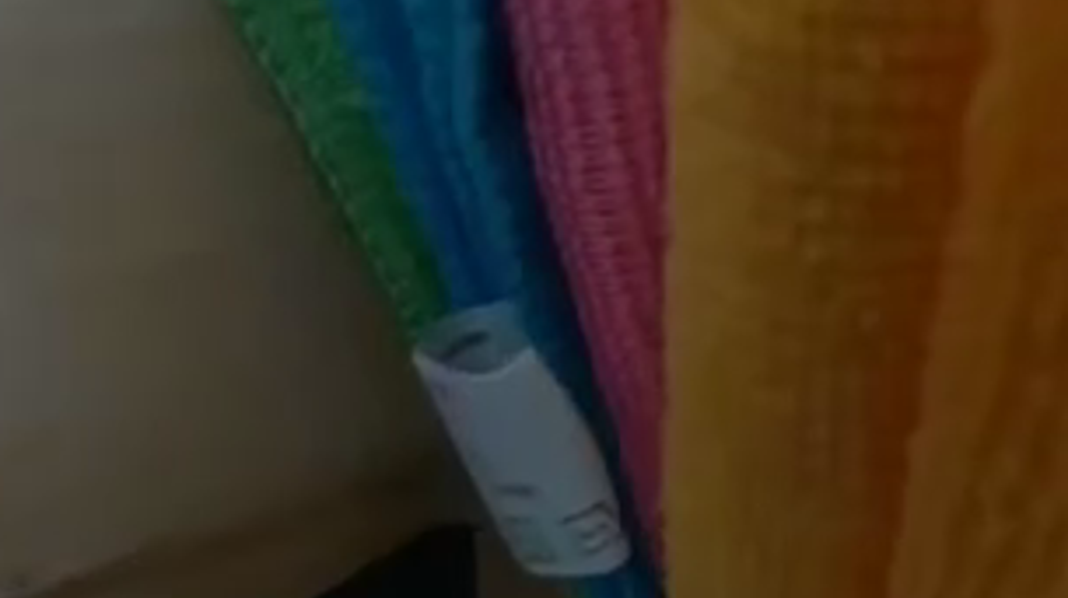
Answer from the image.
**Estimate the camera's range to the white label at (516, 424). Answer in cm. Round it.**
9cm

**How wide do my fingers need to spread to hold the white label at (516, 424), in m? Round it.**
0.01m

